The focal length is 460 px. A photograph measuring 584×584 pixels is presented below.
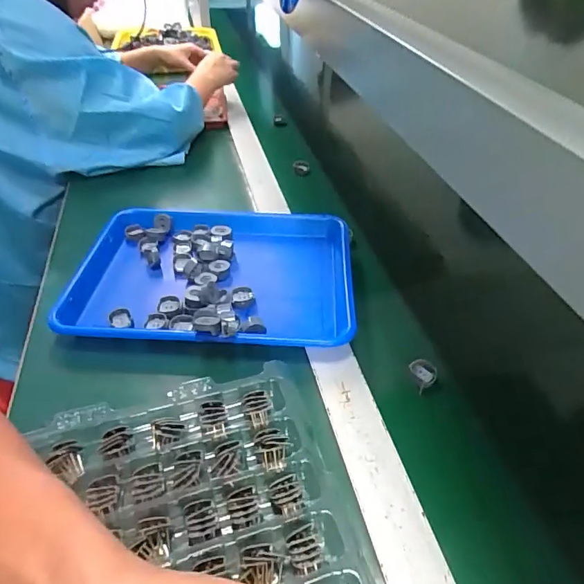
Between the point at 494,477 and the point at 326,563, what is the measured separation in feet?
0.910

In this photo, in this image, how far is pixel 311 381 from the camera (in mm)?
470

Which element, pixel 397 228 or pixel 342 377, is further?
pixel 397 228

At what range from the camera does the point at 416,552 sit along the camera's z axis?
0.352m

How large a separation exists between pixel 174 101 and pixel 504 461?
0.747 meters

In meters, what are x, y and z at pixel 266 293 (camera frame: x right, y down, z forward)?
(-0.032, 0.002, 0.571)

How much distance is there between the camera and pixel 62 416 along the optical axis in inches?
15.63

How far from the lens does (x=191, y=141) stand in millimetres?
904

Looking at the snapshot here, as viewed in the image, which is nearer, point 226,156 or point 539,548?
point 539,548

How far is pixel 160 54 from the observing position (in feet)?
3.692

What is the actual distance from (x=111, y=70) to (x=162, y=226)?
319mm

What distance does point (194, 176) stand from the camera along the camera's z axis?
833 millimetres

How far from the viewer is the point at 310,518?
0.346m

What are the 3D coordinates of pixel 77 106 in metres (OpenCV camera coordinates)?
(-0.348, -0.301, 0.745)

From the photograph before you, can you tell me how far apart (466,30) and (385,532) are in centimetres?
110.8

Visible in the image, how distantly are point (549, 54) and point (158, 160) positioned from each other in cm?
92.5

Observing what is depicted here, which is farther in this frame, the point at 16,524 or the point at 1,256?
the point at 1,256

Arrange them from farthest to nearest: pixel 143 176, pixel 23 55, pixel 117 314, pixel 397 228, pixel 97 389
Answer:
pixel 397 228 > pixel 143 176 > pixel 23 55 > pixel 117 314 > pixel 97 389

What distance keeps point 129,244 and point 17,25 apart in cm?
37.9

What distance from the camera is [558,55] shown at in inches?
41.92

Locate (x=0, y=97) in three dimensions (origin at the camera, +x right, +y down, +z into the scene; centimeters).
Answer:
(-46.5, -30.9, 73.0)

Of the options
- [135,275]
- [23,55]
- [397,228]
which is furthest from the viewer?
[397,228]

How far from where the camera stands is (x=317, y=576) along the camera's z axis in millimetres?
324
